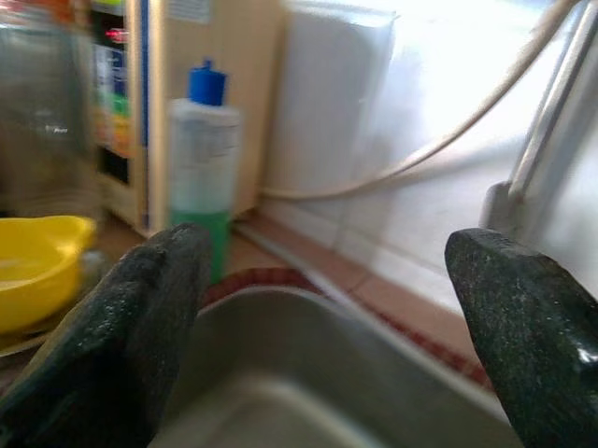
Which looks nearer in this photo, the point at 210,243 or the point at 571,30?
the point at 210,243

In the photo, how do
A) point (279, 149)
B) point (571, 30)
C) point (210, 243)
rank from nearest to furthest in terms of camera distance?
1. point (210, 243)
2. point (571, 30)
3. point (279, 149)

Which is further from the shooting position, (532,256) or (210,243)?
(210,243)

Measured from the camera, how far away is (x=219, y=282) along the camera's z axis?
38.5cm

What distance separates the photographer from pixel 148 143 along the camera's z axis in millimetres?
352

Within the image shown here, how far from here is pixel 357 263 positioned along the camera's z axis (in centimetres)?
47.0

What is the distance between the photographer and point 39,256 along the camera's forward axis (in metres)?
0.322

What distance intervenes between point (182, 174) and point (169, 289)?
0.867 ft

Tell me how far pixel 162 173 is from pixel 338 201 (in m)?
0.212

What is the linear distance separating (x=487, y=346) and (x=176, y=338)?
6.6 centimetres

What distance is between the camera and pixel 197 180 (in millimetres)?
319

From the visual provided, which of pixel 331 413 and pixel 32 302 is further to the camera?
pixel 331 413

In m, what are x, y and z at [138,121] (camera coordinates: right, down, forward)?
(-0.152, -0.090, 0.350)

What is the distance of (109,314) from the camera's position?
57mm

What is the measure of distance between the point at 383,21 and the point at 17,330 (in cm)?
42.3

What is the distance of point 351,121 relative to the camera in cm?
42.9

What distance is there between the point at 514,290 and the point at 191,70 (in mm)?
330

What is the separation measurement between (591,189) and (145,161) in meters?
0.403

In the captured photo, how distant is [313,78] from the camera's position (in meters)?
0.445

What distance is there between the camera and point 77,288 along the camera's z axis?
0.293 metres

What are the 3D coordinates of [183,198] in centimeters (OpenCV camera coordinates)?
(-10.2, -1.7, 32.8)

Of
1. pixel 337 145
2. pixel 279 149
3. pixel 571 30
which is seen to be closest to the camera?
pixel 571 30

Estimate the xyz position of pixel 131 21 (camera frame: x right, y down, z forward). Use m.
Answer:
(-0.144, -0.168, 0.317)
